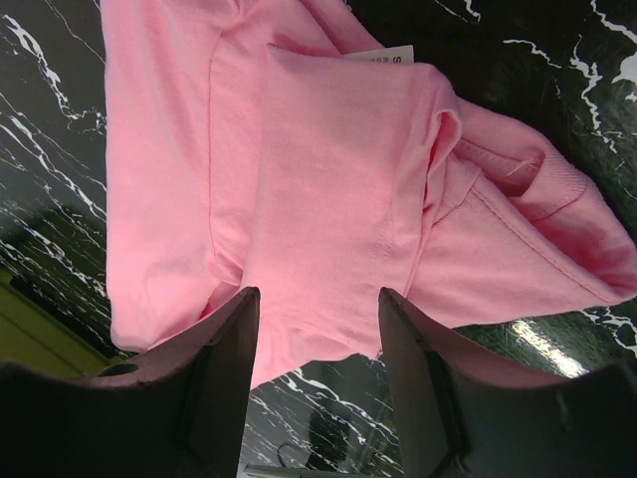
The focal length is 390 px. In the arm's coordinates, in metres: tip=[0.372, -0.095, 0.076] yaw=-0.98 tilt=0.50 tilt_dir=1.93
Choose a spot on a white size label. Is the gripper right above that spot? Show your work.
White size label: pixel (396, 54)
Spot straight below the gripper: (373, 212)
Offset right in the image ≈ 0.000 m
Offset up in the image ≈ 0.070 m
Image right, in the arm's axes = (cos(yaw), sin(yaw)) = (cos(-0.98), sin(-0.98)) = (0.557, -0.830)
Image up, in the arm's axes = (-sin(yaw), cos(yaw)) = (0.830, 0.557)
Move = offset right × image right + offset up × image up = 0.000 × (0.557, -0.830) + 0.070 × (0.830, 0.557) = (0.058, 0.039) m
Goal = tip + move = (0.372, -0.095) + (0.058, 0.039) = (0.430, -0.056) m
Length of the move = √(0.058² + 0.039²) = 0.070 m
Lined up (within 0.02 m)? 0.070 ≥ 0.02, so no
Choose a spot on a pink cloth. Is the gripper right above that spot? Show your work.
Pink cloth: pixel (300, 171)
Spot straight below the gripper: (373, 212)
Offset right in the image ≈ -0.037 m
Offset up in the image ≈ 0.014 m
Image right, in the arm's axes = (cos(yaw), sin(yaw)) = (cos(-0.98), sin(-0.98)) = (0.557, -0.830)
Image up, in the arm's axes = (-sin(yaw), cos(yaw)) = (0.830, 0.557)
Move = offset right × image right + offset up × image up = -0.037 × (0.557, -0.830) + 0.014 × (0.830, 0.557) = (-0.009, 0.039) m
Goal = tip + move = (0.372, -0.095) + (-0.009, 0.039) = (0.363, -0.056) m
Length of the move = √((-0.009)² + 0.039²) = 0.040 m
Lined up (within 0.02 m)? 0.040 ≥ 0.02, so no
